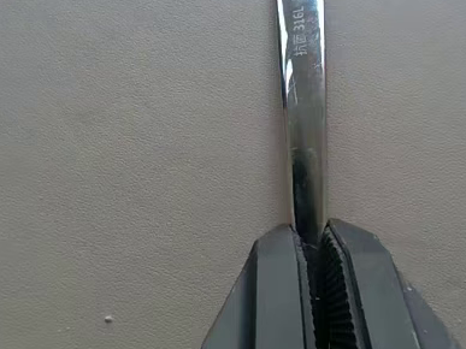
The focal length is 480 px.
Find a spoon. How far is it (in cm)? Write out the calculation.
Pixel: (300, 83)
Edges: (282, 93), (325, 91)
Size in the image = √((325 - 282)² + (93 - 91)²) = 43 px
Physical size ≈ 1.0 cm
Distance from the camera = focal length × physical size / size in the image = 480 × 1.0 / 43 = 11.2 cm
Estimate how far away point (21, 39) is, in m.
0.119
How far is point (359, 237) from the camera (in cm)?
9.3
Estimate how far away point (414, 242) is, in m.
0.102
